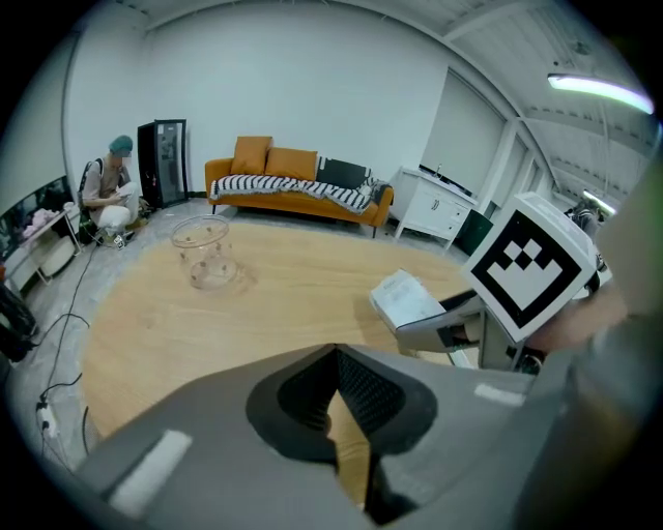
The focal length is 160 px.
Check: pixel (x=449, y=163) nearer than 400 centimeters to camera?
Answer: yes
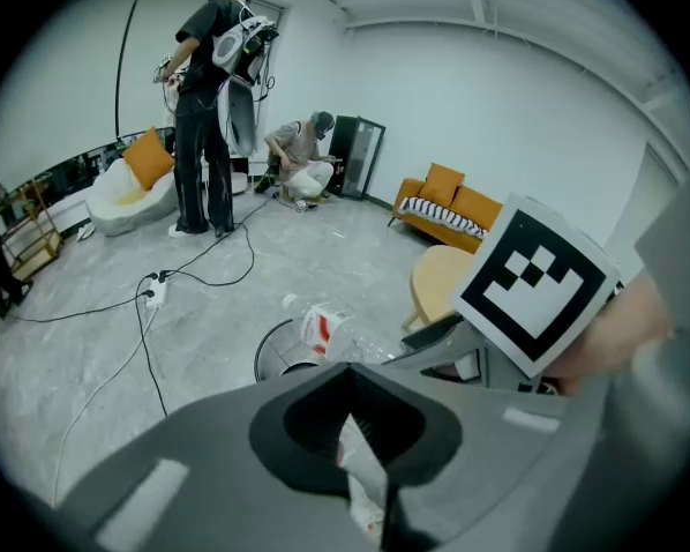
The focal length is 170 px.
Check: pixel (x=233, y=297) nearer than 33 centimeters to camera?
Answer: no
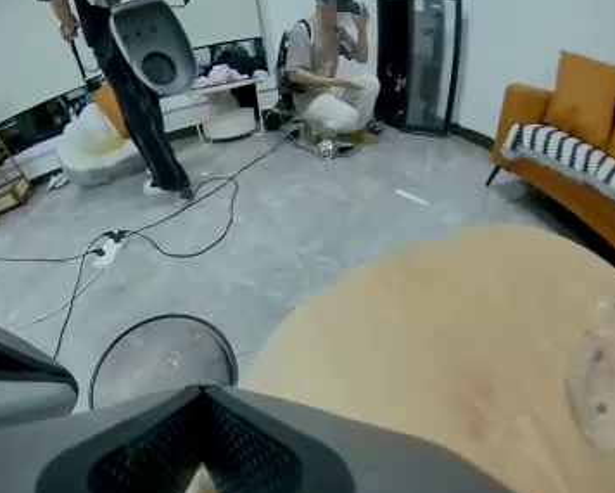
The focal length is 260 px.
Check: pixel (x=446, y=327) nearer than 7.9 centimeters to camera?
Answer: no
